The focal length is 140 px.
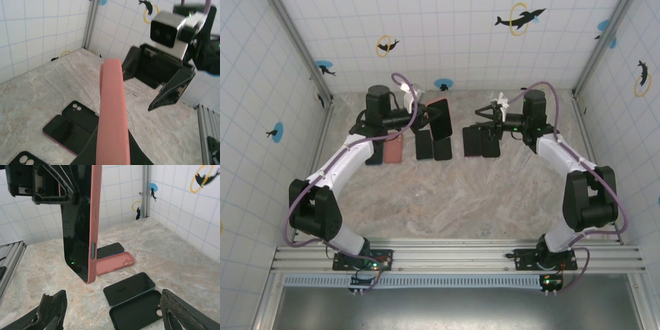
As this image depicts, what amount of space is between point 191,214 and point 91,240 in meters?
0.516

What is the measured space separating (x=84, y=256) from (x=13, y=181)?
13.5 centimetres

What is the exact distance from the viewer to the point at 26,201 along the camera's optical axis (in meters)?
0.640

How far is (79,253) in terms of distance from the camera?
17.2cm

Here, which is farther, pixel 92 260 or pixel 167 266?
pixel 167 266

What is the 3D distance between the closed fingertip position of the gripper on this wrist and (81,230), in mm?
89

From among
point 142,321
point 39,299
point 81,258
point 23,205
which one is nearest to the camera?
point 81,258

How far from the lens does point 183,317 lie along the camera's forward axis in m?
0.065

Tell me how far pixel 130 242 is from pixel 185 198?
0.281 metres

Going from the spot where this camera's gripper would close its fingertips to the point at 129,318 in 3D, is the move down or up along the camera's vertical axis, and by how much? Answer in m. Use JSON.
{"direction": "down", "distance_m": 0.138}

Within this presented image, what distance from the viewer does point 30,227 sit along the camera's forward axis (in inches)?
27.87

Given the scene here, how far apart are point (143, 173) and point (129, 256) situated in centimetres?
47.9

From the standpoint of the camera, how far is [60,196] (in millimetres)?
159

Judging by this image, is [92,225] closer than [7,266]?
Yes

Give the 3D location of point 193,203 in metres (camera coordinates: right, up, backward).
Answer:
(0.308, 0.167, -0.500)

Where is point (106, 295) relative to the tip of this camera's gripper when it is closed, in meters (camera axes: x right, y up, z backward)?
(-0.015, -0.102, -0.289)

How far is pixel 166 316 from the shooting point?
8.4cm

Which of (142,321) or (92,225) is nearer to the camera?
(92,225)

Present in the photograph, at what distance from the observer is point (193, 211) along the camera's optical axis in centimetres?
50.9

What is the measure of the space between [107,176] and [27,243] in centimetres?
56.8

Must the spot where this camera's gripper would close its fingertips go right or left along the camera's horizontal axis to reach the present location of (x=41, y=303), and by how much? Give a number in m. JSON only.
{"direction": "left", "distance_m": 0.039}

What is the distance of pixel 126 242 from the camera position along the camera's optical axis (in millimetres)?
609

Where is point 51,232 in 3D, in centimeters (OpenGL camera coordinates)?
(-33.8, 8.5, -75.5)

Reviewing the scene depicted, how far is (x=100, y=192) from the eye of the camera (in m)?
0.128

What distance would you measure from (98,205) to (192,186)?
0.503 metres

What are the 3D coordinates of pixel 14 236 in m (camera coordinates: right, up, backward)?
(-0.514, 0.061, -0.709)

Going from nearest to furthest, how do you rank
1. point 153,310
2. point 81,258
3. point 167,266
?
point 81,258 → point 153,310 → point 167,266
